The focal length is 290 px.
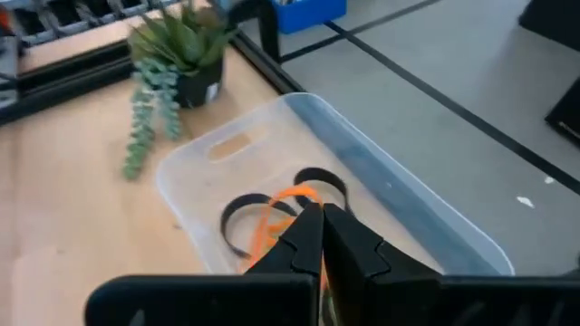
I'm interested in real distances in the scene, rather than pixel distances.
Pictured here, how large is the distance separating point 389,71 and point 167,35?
163.7cm

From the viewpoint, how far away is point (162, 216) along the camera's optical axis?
268 mm

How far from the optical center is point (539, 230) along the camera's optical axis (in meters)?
1.074

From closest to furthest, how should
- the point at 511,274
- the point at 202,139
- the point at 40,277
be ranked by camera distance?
the point at 511,274
the point at 202,139
the point at 40,277

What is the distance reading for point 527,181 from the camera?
1.200 m

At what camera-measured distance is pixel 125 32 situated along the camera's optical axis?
18.23 inches

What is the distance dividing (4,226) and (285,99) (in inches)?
11.30

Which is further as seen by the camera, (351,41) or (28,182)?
(351,41)

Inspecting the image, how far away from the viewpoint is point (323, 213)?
95 millimetres

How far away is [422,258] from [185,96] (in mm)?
278

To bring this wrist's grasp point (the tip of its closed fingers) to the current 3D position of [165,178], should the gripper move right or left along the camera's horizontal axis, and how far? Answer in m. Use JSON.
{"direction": "left", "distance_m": 0.098}

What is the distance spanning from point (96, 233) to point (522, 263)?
126.0cm

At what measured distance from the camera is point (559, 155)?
1.265 meters

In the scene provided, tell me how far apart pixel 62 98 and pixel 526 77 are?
2028 millimetres

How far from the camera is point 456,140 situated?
1.360 metres

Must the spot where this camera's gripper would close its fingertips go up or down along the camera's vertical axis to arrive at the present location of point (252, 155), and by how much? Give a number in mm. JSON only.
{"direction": "up", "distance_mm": 28}

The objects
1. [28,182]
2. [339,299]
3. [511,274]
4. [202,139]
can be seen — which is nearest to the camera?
[339,299]

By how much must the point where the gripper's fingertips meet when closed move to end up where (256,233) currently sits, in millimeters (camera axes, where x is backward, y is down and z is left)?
(-138, 39, 40)

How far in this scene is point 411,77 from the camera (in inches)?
65.34

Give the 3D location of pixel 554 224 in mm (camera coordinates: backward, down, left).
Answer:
(-1083, 222, -977)

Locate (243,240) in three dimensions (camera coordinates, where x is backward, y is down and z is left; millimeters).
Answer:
(-246, 63, 41)

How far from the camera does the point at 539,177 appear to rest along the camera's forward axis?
1207 millimetres

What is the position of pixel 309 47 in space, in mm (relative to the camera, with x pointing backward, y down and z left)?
(-1923, -769, -116)

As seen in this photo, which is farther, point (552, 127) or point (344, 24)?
point (344, 24)

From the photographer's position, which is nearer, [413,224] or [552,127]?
[413,224]

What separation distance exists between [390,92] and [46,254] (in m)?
1.605

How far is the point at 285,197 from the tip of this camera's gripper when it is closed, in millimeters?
150
